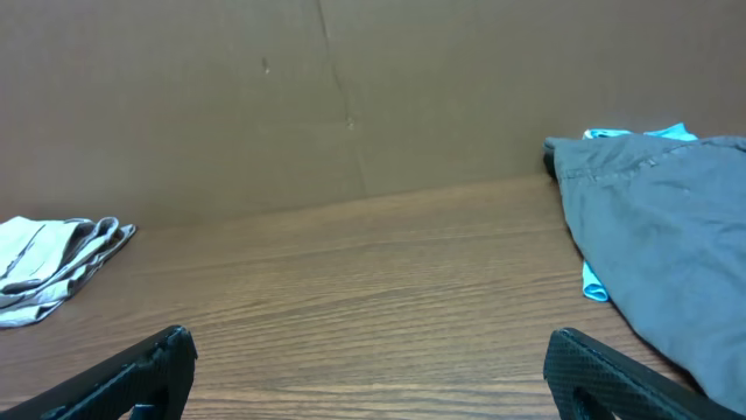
the grey garment seen at <654, 188> lateral side vs the fingertips = right
the grey garment seen at <654, 188> forward distance from tips along the gripper's pointing direction (inches) = 11.9
